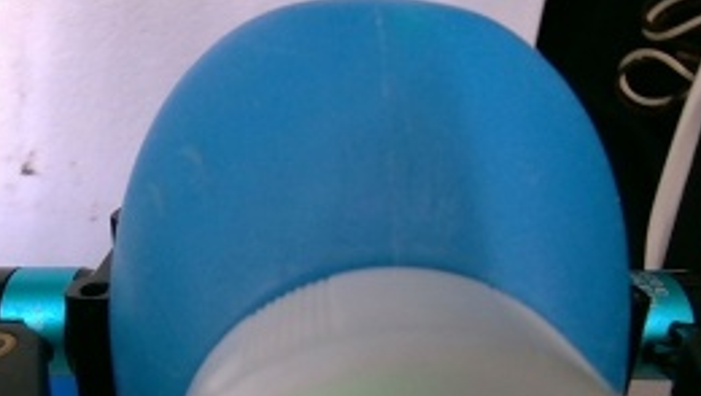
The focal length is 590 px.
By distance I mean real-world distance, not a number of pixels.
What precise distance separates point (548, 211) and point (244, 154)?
4.5 cm

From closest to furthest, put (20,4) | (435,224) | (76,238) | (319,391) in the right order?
(319,391) < (435,224) < (20,4) < (76,238)

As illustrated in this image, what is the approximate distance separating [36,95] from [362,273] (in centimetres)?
27.1

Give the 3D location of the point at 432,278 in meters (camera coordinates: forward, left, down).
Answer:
(0.076, -0.010, 0.010)

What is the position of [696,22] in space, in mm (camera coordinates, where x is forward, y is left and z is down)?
(411, -221, -112)

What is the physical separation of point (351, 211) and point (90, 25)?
0.833 ft

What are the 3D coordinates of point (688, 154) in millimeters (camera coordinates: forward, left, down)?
(414, -219, -28)

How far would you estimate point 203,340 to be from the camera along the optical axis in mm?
79

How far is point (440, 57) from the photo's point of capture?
92mm

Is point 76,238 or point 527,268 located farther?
point 76,238

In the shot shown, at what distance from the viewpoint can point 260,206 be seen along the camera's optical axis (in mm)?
81

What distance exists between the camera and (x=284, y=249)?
7.9cm

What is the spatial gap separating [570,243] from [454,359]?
3.6 cm

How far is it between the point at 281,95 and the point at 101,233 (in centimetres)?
25.3

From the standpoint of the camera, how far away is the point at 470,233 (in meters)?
0.082

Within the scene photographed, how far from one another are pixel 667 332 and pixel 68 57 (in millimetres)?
280

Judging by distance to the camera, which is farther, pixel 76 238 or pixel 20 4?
pixel 76 238

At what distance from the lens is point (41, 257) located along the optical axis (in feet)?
0.994

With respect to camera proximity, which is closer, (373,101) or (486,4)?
(373,101)

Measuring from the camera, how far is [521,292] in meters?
0.083

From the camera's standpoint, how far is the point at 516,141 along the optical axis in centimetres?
9.0

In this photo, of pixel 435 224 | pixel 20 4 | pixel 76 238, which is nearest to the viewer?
pixel 435 224

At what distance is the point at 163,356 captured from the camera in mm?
82
